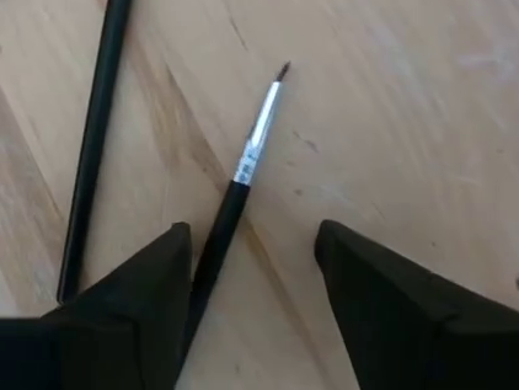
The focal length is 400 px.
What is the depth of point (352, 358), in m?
0.079
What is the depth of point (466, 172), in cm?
9.0
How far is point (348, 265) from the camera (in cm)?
8.0
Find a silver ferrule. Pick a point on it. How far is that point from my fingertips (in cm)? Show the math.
Where the fingertips would meet: at (254, 237), depth ≈ 10.9 cm
Silver ferrule: at (258, 135), depth ≈ 9.1 cm
Forward = object depth − fingertip depth = 9.1 − 10.9 = -1.8 cm
Right of the fingertips ≈ -0.1 cm
Down from the fingertips ≈ -2.6 cm
Distance = √(forward² + right² + down²) = √((-1.8)² + (-0.1)² + (-2.6)²) = 3.2 cm
